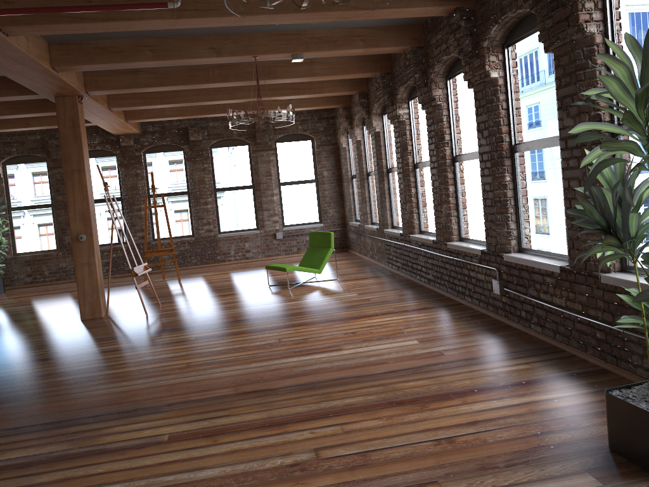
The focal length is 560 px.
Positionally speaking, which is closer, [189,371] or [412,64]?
[189,371]

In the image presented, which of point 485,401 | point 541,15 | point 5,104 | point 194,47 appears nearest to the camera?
point 485,401

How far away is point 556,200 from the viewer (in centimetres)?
480

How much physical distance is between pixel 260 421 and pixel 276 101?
12.4ft

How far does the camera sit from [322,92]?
9676 mm

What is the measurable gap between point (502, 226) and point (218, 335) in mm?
3224

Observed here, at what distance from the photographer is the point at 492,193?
5.59 metres

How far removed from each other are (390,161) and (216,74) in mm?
3355

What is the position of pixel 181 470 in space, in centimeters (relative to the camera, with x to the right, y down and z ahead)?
(-80, 141, 313)

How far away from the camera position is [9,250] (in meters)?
12.1

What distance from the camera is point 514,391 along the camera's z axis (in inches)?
150

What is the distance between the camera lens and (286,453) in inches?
127

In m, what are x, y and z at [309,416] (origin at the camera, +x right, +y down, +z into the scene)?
(-0.10, 1.32, 3.72)

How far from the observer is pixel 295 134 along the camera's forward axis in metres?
13.1

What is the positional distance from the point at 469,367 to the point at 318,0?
117 inches

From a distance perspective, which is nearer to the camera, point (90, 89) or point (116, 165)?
point (90, 89)

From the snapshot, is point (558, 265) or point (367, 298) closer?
point (558, 265)

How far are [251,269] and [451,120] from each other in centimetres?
594

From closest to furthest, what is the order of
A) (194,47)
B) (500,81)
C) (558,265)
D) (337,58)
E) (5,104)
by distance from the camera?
(558,265) < (500,81) < (194,47) < (337,58) < (5,104)

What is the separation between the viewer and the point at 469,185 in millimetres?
6534

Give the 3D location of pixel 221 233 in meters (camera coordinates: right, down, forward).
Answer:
(-2.38, 0.36, 12.95)

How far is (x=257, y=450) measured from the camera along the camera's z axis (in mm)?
3292

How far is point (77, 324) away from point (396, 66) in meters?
5.67
